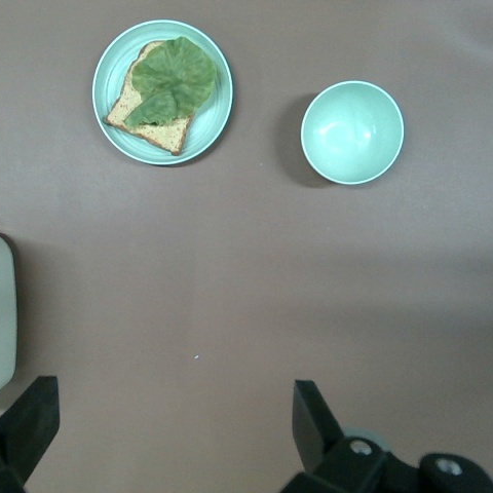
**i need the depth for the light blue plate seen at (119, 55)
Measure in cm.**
approx. 56.5 centimetres

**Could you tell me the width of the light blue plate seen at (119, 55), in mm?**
approx. 197 millimetres

